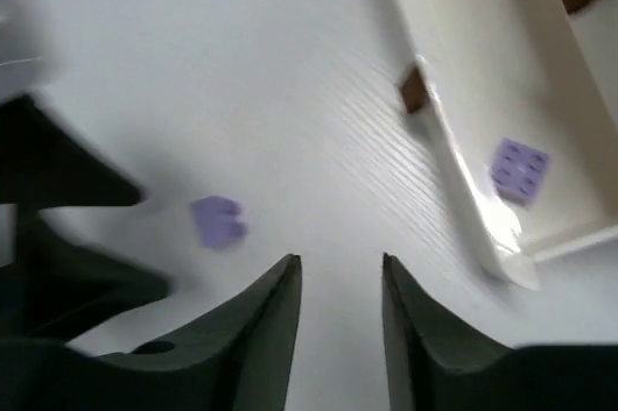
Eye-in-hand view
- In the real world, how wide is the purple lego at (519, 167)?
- approx. 3 centimeters
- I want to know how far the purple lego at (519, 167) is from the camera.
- approx. 29 centimeters
